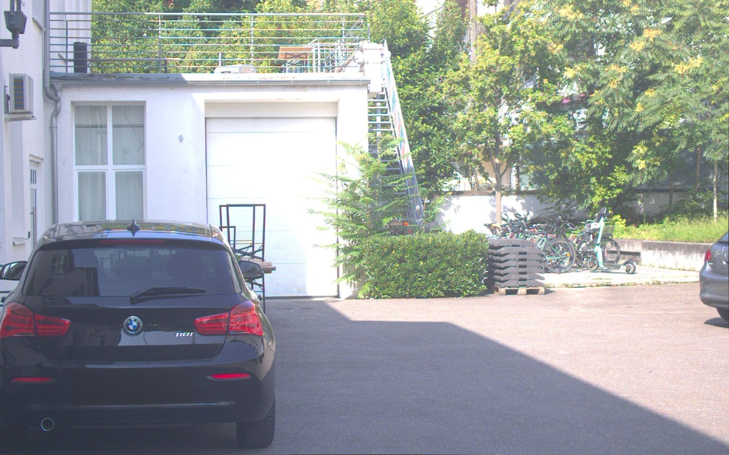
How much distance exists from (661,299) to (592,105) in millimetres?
13631

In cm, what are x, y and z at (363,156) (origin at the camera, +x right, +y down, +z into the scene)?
(2, -120, 2369)

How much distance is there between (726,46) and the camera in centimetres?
2972

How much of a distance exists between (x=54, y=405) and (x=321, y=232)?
17.1 metres

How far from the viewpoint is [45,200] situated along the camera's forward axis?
22.5m

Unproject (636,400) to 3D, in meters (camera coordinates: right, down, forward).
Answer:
(2.18, 1.40, 10.35)

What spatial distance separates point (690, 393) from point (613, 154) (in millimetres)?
20883

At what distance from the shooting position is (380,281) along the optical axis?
22.2m

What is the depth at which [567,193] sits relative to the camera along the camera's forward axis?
33.1 metres

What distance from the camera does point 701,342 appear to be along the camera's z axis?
1462cm

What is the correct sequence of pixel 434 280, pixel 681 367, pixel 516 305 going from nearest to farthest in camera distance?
1. pixel 681 367
2. pixel 516 305
3. pixel 434 280

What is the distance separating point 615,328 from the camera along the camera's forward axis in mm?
16241

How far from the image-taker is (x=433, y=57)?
35.0m

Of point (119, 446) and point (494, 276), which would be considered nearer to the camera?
point (119, 446)

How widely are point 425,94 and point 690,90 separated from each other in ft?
28.5

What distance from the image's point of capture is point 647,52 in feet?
97.5

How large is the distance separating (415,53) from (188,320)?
93.4 feet

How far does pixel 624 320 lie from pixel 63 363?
458 inches

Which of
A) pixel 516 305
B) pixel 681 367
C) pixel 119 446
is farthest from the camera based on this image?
pixel 516 305

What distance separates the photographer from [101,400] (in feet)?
24.3

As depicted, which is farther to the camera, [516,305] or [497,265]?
[497,265]

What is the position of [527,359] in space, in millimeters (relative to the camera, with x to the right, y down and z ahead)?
(1660, 1359, 13009)
